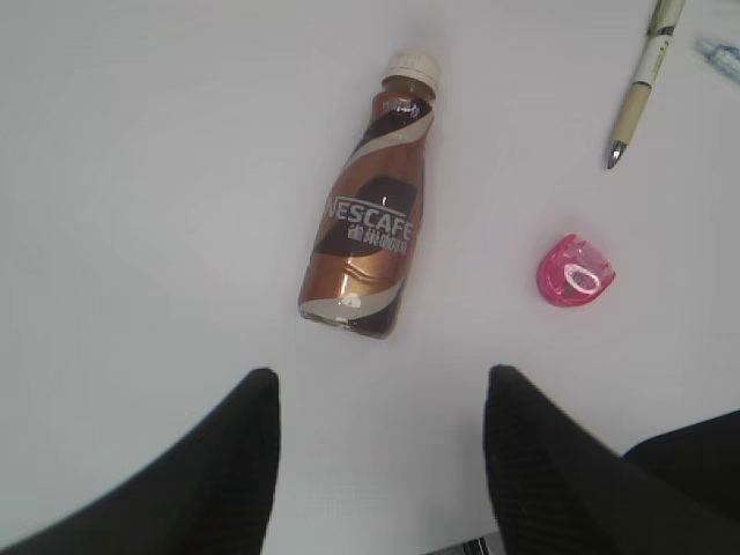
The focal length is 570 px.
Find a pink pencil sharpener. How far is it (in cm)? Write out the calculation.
Pixel: (575, 271)
Edge pixels: (547, 300), (598, 249)
Size in pixels = √((598 - 547)² + (300 - 249)²) = 72 px
Real size ≈ 4.2 cm
Depth = focal length · real size / size in pixels = 570 · 4.2 / 72 = 33.2 cm
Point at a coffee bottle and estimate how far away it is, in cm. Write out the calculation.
Pixel: (370, 231)
Edge pixels: (342, 327), (422, 54)
Size in pixels = √((422 - 342)² + (327 - 54)²) = 284 px
Real size ≈ 16.0 cm
Depth = focal length · real size / size in pixels = 570 · 16.0 / 284 = 32.1 cm
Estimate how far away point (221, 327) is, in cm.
35.9
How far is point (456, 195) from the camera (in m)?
0.357
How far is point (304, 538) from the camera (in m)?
0.344
